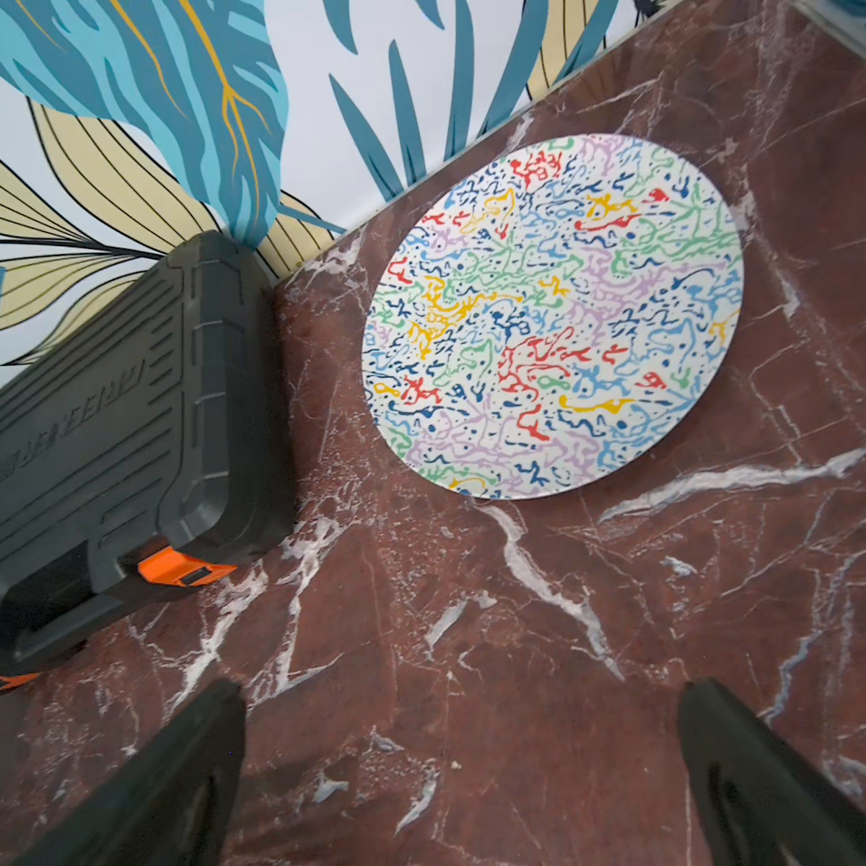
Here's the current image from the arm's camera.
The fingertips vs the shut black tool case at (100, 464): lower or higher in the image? The fingertips are lower in the image.
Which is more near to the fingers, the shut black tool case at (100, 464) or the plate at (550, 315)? The plate is the closer one.
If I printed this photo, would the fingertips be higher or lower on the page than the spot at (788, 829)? In the photo, the fingertips appear higher than the spot at (788, 829).
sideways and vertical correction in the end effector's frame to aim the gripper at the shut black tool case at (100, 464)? The gripper should go 27.4 cm left and 10.1 cm down.
